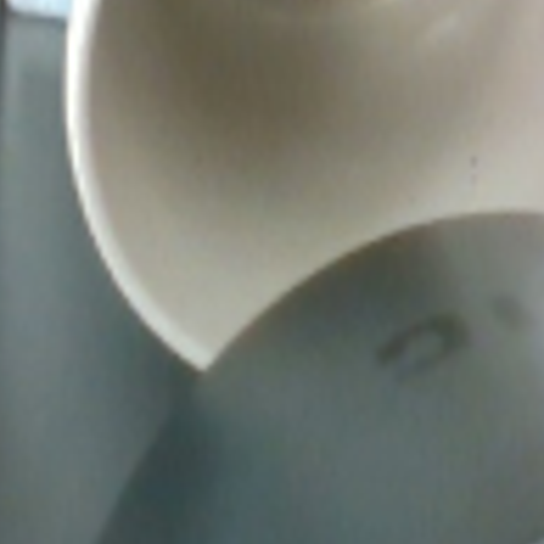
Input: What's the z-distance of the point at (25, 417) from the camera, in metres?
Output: Around 0.263 m.
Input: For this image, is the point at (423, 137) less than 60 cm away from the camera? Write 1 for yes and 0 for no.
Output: 1
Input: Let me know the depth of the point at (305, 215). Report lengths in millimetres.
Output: Around 286 mm.
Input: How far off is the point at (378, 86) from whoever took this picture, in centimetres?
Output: Around 30.7 cm.
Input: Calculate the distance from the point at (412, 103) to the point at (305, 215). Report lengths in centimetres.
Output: Around 3.2 cm.
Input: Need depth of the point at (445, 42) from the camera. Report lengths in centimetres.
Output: Around 30.3 cm.
